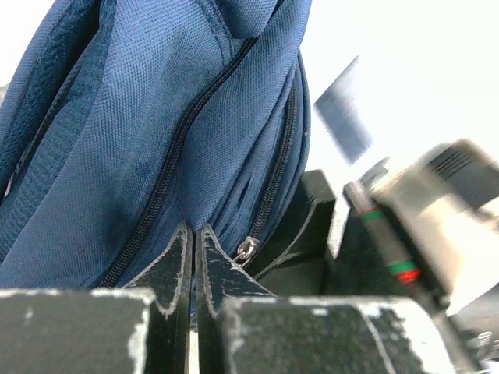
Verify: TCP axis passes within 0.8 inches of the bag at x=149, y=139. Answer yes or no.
no
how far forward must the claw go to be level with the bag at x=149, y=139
About 1.7 centimetres, forward only.
